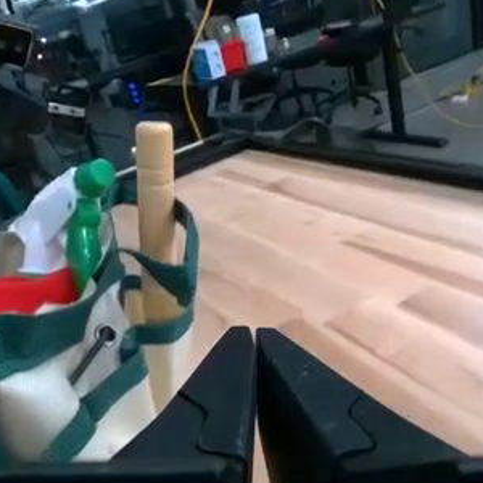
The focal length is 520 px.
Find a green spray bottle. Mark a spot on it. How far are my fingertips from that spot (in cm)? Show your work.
Where the fingertips would meet: pixel (262, 345), depth ≈ 10.9 cm
Green spray bottle: pixel (95, 174), depth ≈ 22.5 cm
Ahead = object depth - fingertip depth = 22.5 - 10.9 = 11.6 cm
Right of the fingertips ≈ -6.1 cm
Down from the fingertips ≈ -5.4 cm
Distance = sqrt(ahead^2 + right^2 + down^2) = sqrt(11.6^2 + (-6.1)^2 + (-5.4)^2) = 14.2 cm
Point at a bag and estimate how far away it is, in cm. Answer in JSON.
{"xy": [45, 400], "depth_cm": 16.9}
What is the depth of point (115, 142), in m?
4.656
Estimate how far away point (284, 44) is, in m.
2.950
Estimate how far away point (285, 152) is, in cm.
79.3
